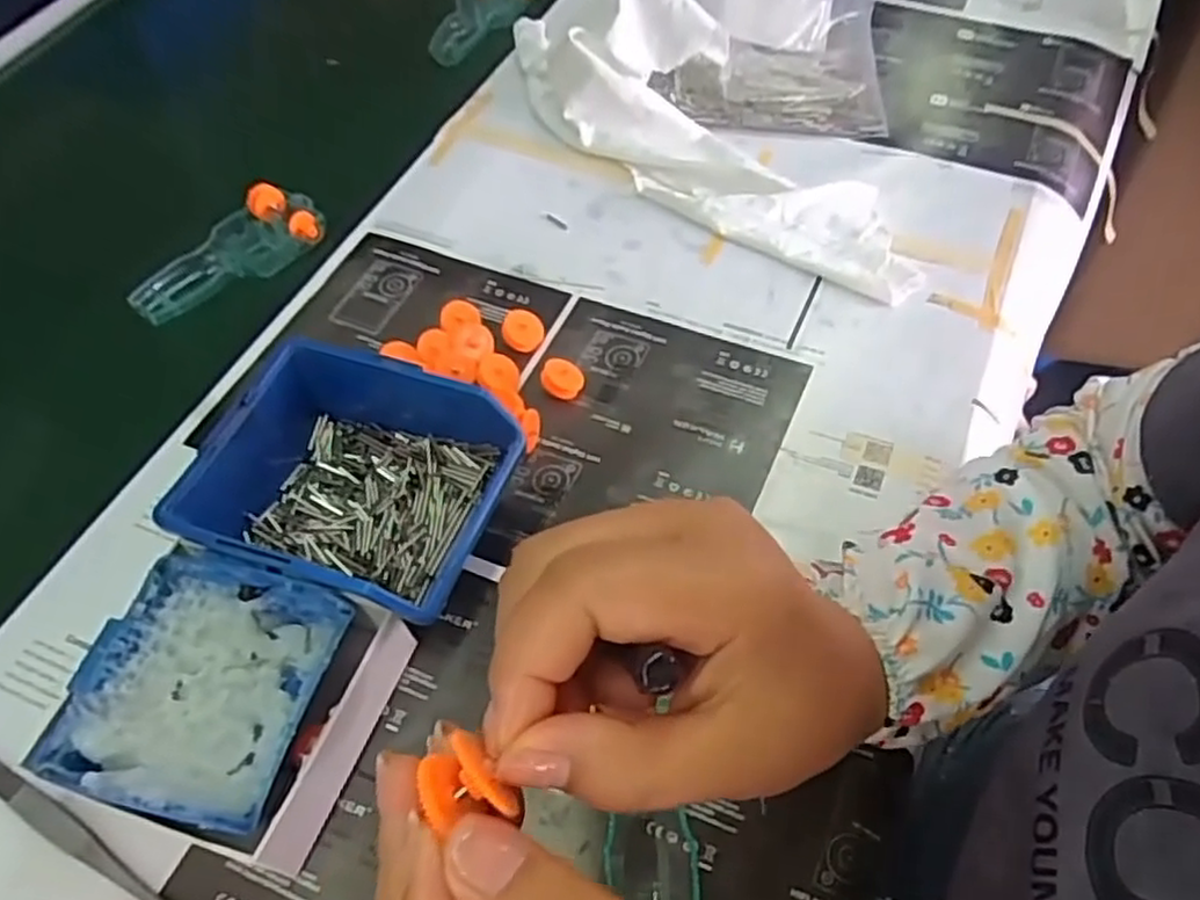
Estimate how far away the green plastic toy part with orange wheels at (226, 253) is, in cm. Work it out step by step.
Edges: (155, 325), (304, 195)
True size: about 12.5 cm
Size in pixels = sqrt((304 - 155)^2 + (325 - 195)^2) = 198 px
Focal length: about 800 px
Depth = focal length * true size / size in pixels = 800 * 12.5 / 198 = 50.5 cm
